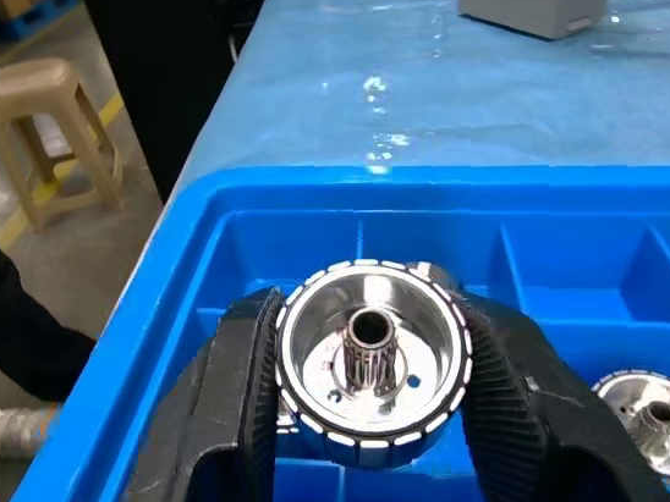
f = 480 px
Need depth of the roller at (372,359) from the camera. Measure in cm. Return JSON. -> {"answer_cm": 7.9}
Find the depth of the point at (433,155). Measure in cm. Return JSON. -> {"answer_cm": 28.6}
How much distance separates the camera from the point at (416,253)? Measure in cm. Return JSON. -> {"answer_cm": 19.1}
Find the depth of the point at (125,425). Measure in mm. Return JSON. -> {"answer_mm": 119}
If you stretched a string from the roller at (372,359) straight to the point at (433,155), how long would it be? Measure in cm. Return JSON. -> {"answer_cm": 22.5}
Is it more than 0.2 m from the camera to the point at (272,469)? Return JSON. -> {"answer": false}
